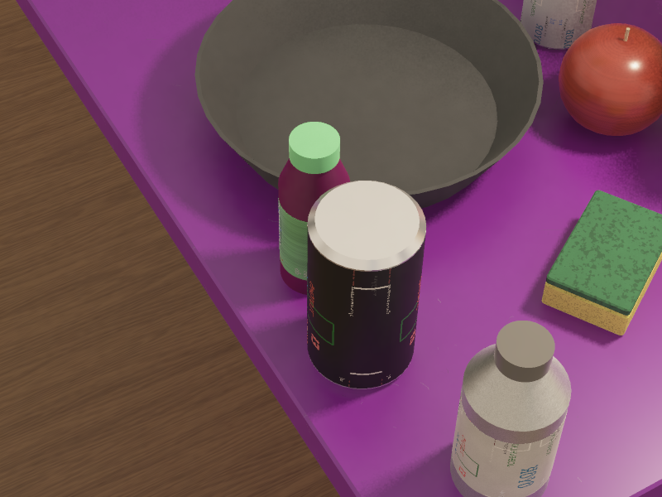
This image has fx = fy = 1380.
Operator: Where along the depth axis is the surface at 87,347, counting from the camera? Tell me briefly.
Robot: Depth: 1742 mm.
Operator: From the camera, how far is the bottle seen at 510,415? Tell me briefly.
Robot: About 719 mm from the camera.
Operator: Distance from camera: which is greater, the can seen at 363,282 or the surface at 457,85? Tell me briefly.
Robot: The surface at 457,85 is more distant.
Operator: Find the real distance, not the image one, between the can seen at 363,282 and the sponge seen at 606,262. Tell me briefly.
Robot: Estimated: 193 mm.
